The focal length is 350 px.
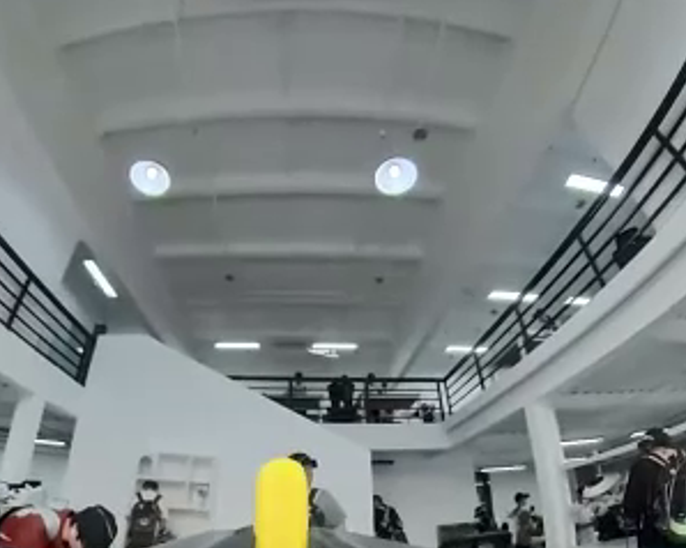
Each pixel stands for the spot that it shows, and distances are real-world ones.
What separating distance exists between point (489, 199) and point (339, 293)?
138.62 inches

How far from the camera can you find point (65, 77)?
3643 millimetres

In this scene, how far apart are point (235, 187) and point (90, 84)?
2.570 meters

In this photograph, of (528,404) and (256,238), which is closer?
(528,404)

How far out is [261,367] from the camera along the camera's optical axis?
8.824 meters

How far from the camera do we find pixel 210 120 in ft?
15.125

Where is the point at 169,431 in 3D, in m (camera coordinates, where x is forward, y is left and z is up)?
(3.400, 2.013, -1.773)

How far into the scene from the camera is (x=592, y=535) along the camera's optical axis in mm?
2508

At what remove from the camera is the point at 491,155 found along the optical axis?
4.749m

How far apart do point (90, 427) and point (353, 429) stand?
3721 mm

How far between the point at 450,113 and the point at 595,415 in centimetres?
455.8

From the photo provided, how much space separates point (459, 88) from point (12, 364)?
20.563ft

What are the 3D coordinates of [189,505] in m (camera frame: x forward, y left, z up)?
(2.896, 1.607, -2.417)

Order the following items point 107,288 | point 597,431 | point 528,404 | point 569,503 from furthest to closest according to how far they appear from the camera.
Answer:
point 107,288 > point 597,431 > point 528,404 > point 569,503

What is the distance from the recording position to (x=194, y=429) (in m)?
3.468

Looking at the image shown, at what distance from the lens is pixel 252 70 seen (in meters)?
4.190

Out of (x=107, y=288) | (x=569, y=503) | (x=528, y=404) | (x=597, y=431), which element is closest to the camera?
(x=569, y=503)

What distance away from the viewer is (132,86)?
13.225ft

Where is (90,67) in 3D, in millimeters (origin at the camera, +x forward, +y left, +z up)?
(3715, 3085, 2898)

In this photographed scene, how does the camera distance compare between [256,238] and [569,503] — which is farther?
[256,238]

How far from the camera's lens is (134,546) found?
1.850 m

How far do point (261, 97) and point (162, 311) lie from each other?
4479 millimetres

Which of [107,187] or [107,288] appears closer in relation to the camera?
[107,187]
